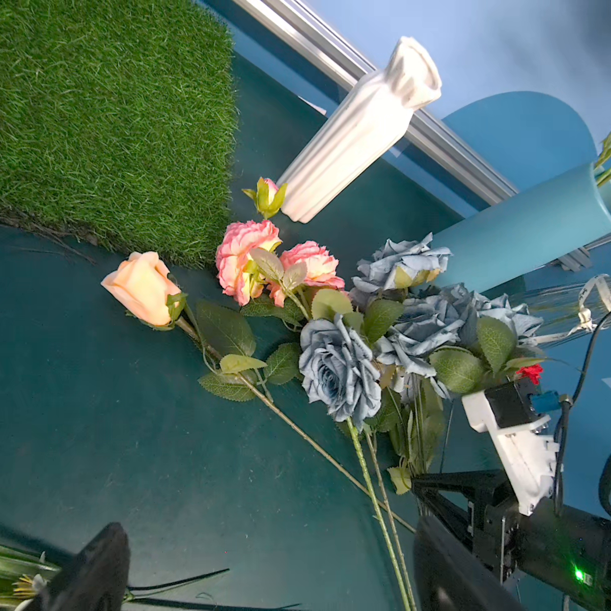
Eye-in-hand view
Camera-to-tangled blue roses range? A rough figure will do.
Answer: 0.29 m
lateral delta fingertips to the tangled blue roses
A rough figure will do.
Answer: right 0.06 m
